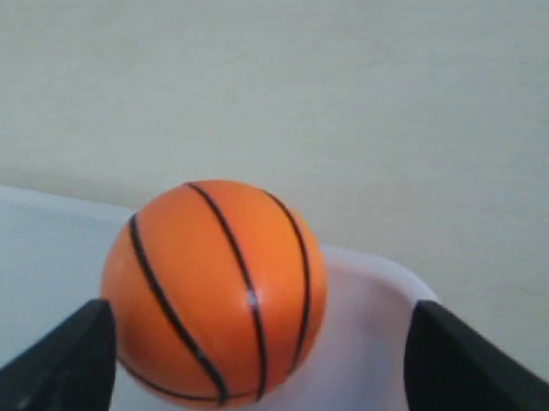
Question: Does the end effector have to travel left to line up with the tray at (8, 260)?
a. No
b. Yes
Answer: b. Yes

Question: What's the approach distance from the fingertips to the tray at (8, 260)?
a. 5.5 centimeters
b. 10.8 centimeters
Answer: b. 10.8 centimeters

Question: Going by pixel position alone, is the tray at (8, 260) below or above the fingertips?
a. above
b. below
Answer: a. above

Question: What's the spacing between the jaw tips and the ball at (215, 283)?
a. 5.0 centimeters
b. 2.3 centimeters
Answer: b. 2.3 centimeters

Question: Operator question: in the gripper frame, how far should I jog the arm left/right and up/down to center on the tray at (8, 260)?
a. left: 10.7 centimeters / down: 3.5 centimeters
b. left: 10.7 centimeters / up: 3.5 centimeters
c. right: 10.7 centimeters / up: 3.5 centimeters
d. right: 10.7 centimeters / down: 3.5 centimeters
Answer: a. left: 10.7 centimeters / down: 3.5 centimeters

